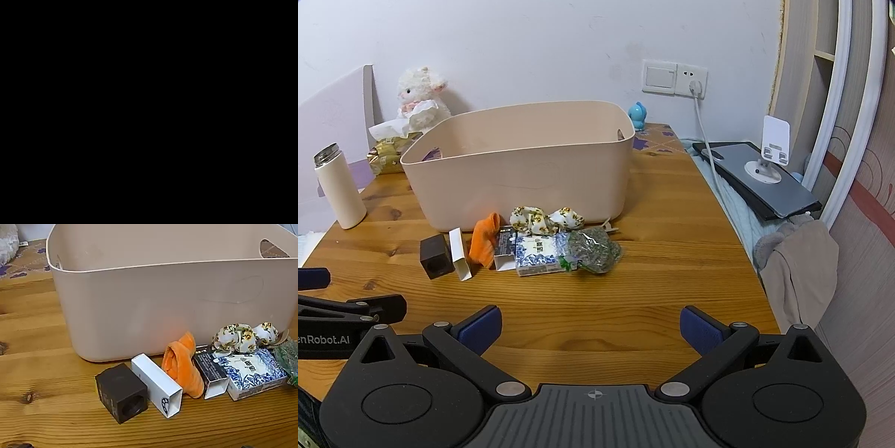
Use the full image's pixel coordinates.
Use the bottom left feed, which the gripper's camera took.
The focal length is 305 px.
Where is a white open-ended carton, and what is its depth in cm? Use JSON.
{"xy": [157, 384], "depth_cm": 27.1}
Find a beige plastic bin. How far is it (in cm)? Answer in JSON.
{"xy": [178, 279], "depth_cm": 25.8}
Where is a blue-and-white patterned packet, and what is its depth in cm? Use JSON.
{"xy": [253, 373], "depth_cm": 28.8}
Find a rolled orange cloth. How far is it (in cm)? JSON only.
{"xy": [182, 364], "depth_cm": 28.0}
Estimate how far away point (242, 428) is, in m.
0.269
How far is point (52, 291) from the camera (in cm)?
46.1
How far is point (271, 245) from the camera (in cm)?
37.3
